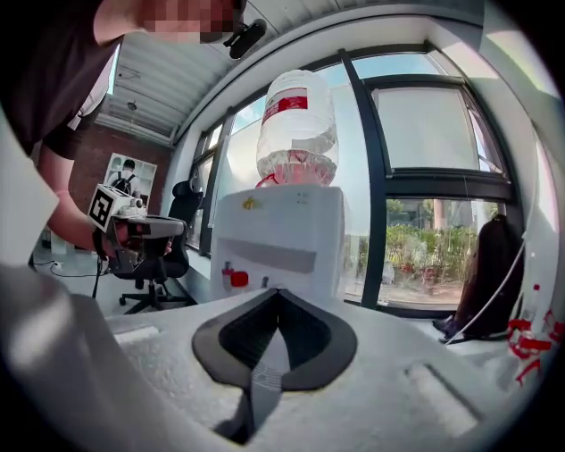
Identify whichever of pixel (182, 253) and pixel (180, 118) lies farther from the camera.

Pixel (180, 118) is further away.

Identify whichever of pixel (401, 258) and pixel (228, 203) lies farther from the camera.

Pixel (401, 258) is further away.

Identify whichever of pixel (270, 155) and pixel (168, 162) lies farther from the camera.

Pixel (168, 162) is further away.

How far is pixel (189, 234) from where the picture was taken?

Its depth is about 1822mm.

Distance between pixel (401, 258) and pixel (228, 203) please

approx 765mm

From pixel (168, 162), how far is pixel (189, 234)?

1981mm or so.

